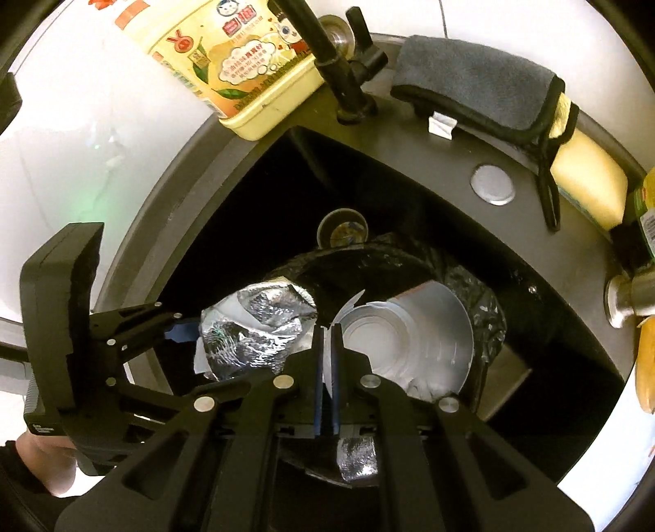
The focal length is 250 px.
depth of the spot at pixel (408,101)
~17.0 centimetres
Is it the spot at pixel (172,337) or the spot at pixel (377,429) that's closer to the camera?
the spot at pixel (377,429)
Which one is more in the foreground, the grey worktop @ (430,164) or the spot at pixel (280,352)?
the spot at pixel (280,352)
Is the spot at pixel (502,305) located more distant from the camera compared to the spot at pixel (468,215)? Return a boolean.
true
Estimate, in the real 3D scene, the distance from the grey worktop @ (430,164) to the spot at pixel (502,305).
~14.1 centimetres
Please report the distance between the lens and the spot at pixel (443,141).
~16.7 centimetres
